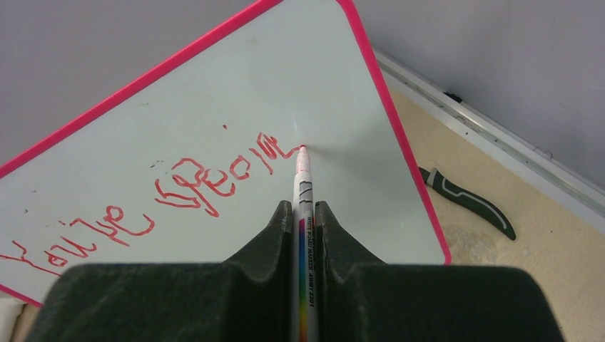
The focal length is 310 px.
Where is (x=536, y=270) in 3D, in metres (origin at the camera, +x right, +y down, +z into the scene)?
(0.215, 0.090, 0.289)

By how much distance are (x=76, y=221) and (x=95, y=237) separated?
0.062 feet

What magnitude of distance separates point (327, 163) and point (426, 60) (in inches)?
11.67

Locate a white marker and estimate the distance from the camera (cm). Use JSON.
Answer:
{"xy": [302, 174], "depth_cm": 15.9}

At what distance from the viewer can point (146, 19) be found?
0.497 m

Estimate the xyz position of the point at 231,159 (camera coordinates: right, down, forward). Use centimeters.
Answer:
(-5.0, -1.0, 19.9)

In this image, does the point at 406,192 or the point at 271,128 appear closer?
the point at 271,128

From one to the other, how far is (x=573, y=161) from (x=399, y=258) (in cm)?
22.4

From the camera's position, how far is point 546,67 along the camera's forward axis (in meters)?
0.273

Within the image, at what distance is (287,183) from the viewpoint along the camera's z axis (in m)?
0.214

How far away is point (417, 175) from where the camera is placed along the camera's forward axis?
21.8 cm

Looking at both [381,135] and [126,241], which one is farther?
[126,241]

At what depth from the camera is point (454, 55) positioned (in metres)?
0.365

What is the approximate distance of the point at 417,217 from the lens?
0.245 meters

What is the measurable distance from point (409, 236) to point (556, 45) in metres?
0.197

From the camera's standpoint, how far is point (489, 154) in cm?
34.7

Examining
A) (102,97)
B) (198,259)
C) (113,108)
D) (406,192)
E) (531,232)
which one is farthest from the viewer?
(102,97)

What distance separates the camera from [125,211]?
0.718 feet
